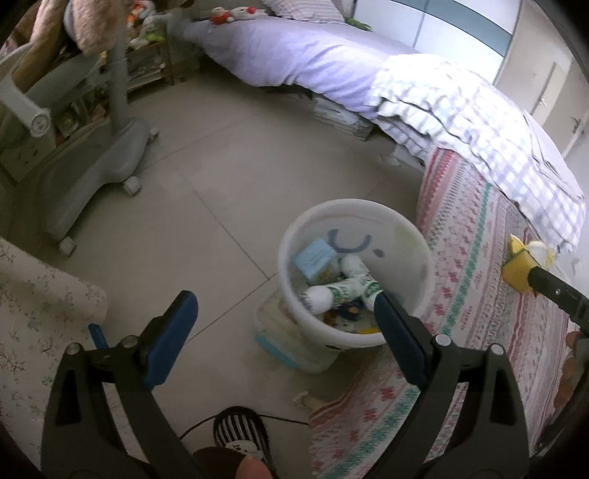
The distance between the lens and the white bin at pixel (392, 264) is 0.310 m.
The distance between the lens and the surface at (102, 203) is 0.583 m.
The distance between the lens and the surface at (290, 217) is 0.630 m.
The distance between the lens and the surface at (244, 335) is 0.454 m.
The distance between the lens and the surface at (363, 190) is 0.720 m.
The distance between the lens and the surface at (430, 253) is 0.233 m.
